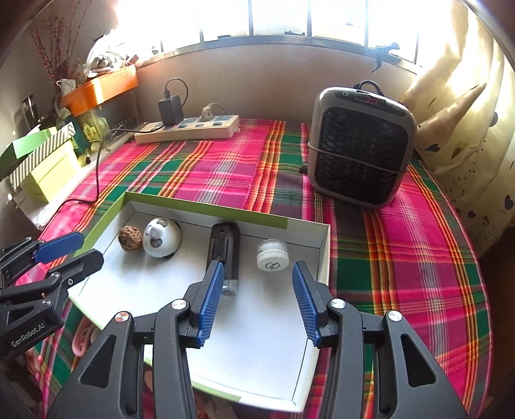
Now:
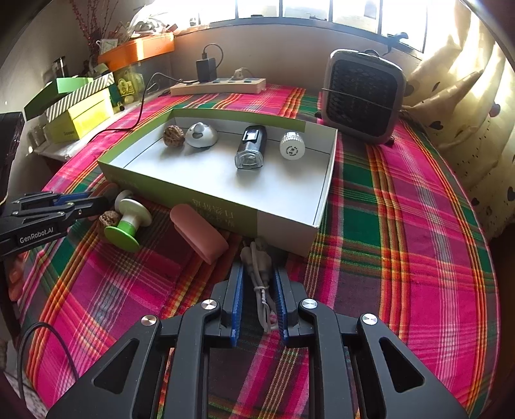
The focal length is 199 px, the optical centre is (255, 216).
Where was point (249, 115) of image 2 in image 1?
[215, 209]
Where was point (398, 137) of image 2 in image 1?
hidden
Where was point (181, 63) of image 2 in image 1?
[147, 98]
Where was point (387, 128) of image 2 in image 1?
[390, 193]
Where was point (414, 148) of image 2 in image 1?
[415, 193]
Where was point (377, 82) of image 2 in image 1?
[382, 138]
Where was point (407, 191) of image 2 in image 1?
[409, 278]
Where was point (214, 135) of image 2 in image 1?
[176, 236]
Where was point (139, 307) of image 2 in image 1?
out of view
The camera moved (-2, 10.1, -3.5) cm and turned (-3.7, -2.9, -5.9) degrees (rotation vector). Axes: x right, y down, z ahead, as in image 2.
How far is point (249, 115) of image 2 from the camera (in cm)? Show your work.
Same point in image 1: (215, 209)
Lens distortion: too large to triangulate
Depth ≈ 22.2 cm
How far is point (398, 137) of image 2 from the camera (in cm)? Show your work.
Same point in image 1: hidden, so can't triangulate
Depth ≈ 28.7 cm
